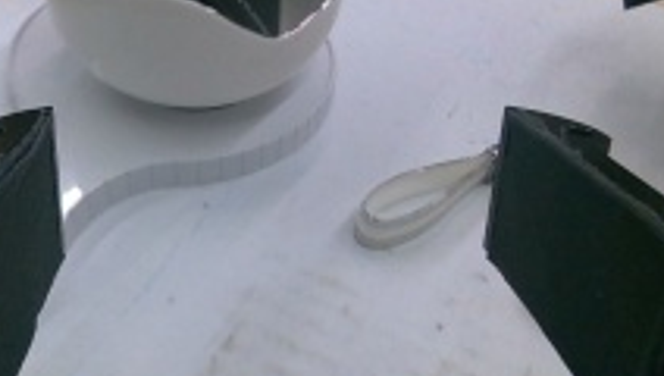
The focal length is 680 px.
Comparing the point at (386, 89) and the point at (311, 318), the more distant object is the point at (386, 89).
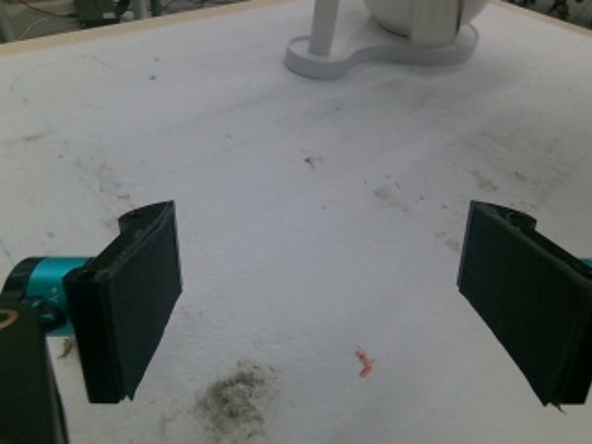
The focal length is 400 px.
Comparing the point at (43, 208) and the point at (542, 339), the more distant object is the point at (43, 208).
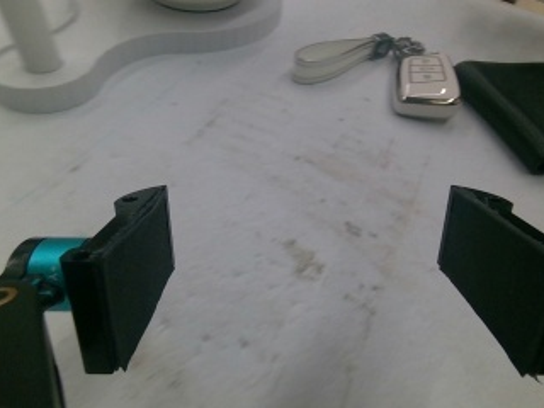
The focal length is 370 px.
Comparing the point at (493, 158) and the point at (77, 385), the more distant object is the point at (493, 158).
